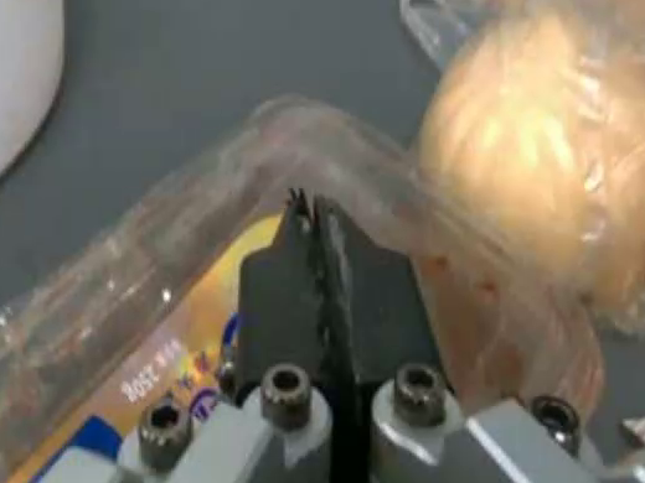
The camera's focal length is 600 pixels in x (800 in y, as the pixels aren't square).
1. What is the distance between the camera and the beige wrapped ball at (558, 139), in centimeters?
17.7 centimeters or so.
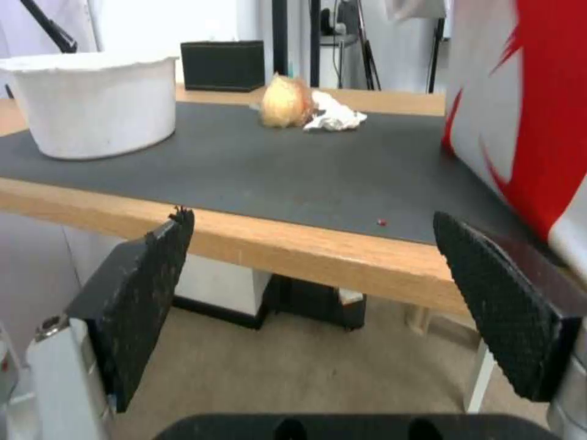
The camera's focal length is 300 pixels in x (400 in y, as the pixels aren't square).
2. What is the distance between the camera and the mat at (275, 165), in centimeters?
38.9 centimeters or so.
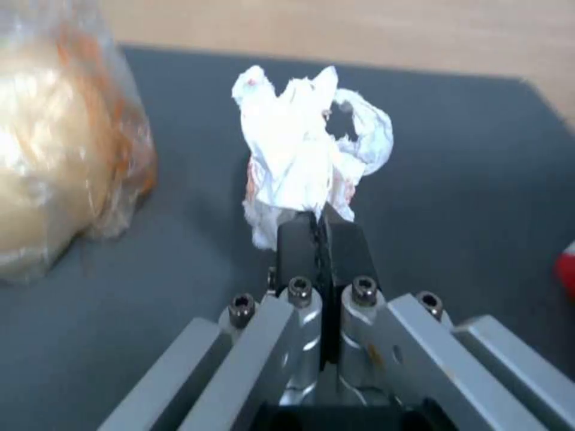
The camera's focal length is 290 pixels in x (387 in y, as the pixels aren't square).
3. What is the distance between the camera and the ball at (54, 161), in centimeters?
10.6 centimeters or so.
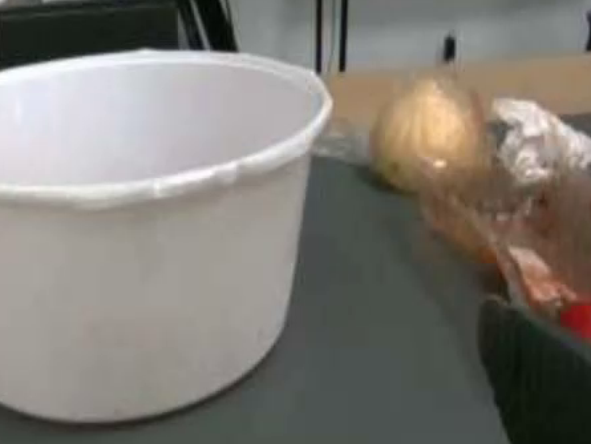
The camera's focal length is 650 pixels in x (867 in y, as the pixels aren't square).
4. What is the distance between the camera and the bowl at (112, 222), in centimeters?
23.2 centimeters or so.
